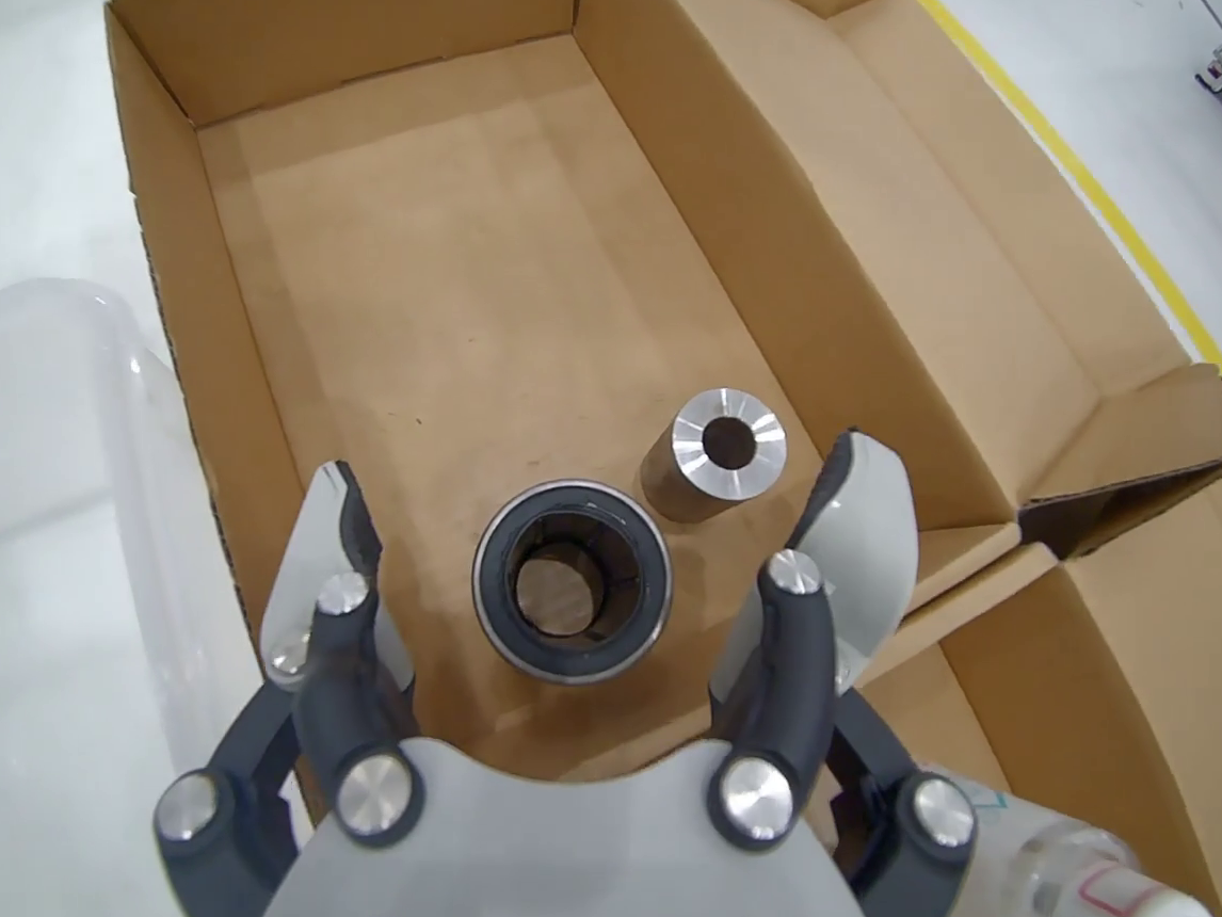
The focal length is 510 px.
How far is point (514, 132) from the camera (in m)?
0.252
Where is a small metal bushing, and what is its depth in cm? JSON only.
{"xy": [722, 452], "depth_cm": 17.3}
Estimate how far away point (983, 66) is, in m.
1.326
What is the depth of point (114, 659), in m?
0.178
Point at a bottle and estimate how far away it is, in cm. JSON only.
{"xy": [1055, 905], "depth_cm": 9.2}
